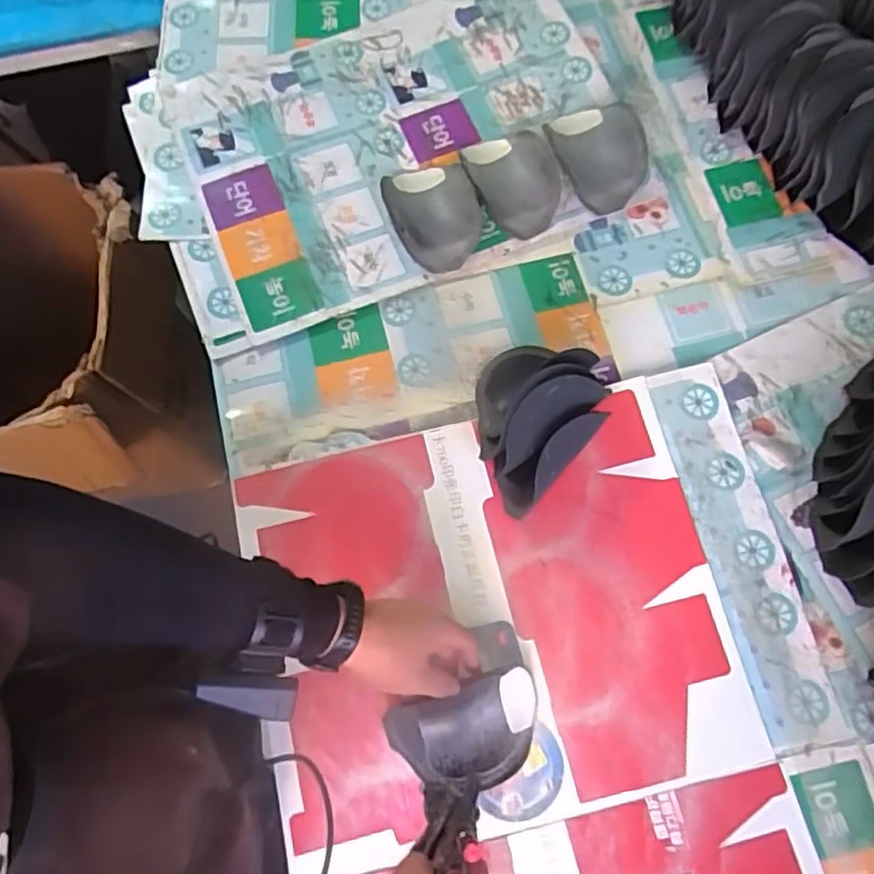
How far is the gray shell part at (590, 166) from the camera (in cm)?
80.6
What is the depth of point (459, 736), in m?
0.603
